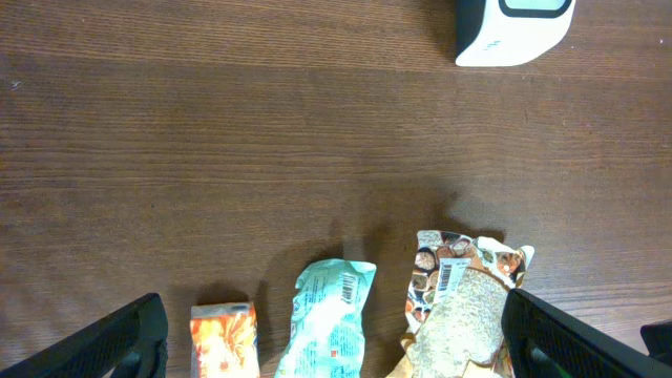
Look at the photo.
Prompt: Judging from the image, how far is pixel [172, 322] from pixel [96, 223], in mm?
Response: 105 millimeters

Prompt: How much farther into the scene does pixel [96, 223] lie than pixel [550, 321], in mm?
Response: 202 millimeters

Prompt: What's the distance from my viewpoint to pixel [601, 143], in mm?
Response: 391 millimeters

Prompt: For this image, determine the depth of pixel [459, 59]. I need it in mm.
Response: 330 millimeters

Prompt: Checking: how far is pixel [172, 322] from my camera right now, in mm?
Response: 293 millimeters

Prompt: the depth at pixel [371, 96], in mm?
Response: 326 millimeters

